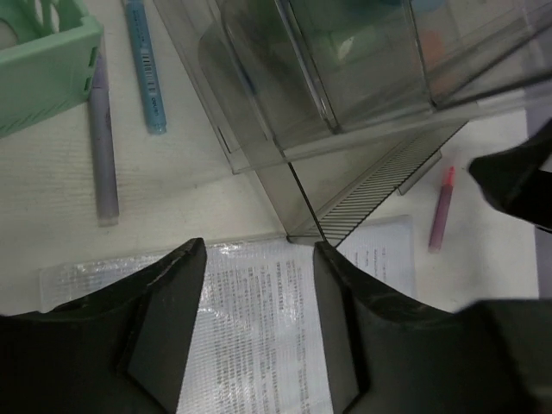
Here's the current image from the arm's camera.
Question: Dragging the mouse pointer from the blue pen at (142,51) to the pink pen at (442,213) in this image, which way would it move, left or right?
Answer: right

Question: Would a person facing the camera need to reach to their right to get the blue pen at (142,51)?
Answer: yes

Question: Would it be a mistake to describe the pink pen at (442,213) as being to the left of the purple pen at (100,112) in this photo?
Answer: yes

Question: Suppose scene points in front of the lens get negative z values. Which object's z is the maximum of the two, the blue pen at (142,51) or the pink pen at (442,213)?
Answer: the blue pen

Question: With image rows numbered from the top starting at zero, is the row number of the purple pen at (100,112) larger than that of the pink pen at (442,213)?
Answer: no

Question: Sorting by position in the frame with the highest in the image listed first, which of the pink pen at (442,213) or the purple pen at (100,112) comes first?
Answer: the purple pen

